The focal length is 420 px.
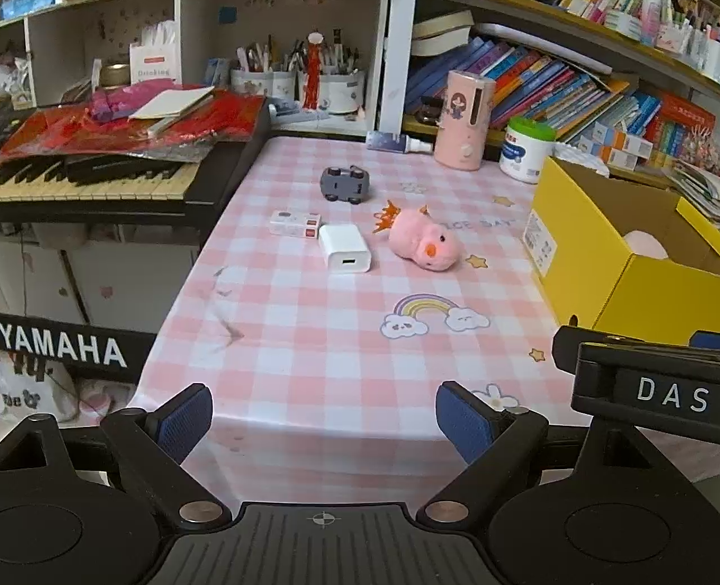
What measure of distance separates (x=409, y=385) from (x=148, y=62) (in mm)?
816

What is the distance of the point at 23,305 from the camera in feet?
3.367

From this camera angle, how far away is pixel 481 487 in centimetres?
6.9

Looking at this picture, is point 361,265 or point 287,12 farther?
point 287,12

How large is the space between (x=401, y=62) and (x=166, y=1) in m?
0.635

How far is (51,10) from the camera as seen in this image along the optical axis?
0.566 meters

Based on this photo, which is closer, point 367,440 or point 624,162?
point 367,440

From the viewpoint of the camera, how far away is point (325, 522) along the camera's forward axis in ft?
0.191

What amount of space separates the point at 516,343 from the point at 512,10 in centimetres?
67.7

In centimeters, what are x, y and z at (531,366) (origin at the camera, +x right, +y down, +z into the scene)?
(14.9, 6.3, 33.8)

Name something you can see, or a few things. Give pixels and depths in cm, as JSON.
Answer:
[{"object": "yellow cardboard box", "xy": [661, 293], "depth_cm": 29.7}, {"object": "white charger block", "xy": [343, 248], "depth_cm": 39.6}, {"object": "pink checked table", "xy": [324, 350], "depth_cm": 32.7}, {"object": "pink plush chick", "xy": [422, 241], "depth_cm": 41.1}, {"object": "grey toy car", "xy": [345, 184], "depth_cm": 51.5}, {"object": "Yamaha keyboard", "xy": [43, 181], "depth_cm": 48.7}]

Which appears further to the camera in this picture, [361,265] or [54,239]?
[54,239]

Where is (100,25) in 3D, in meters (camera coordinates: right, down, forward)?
(-0.659, -0.701, 0.773)

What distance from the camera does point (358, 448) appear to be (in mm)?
280

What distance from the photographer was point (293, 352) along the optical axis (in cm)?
32.0

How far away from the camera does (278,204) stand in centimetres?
50.8

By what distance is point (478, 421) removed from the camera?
110 millimetres

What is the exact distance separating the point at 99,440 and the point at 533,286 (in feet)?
1.424
